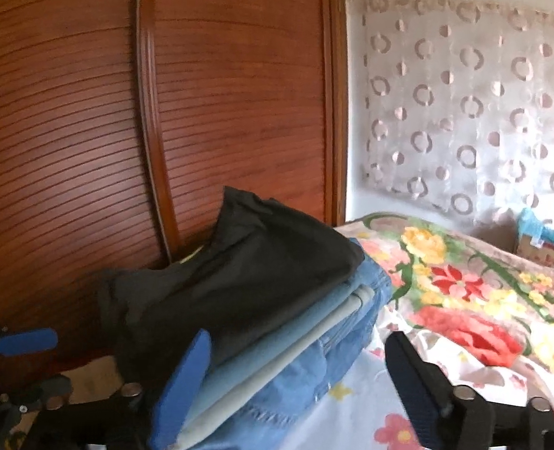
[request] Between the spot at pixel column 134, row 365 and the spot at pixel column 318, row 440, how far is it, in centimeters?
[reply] 17.9 cm
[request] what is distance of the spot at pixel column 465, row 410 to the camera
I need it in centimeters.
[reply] 5.3 cm
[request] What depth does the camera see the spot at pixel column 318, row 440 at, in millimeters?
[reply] 214 mm
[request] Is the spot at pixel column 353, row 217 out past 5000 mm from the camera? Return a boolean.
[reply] false
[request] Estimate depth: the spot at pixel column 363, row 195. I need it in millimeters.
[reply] 2150 mm
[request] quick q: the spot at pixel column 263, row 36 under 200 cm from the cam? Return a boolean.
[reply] true
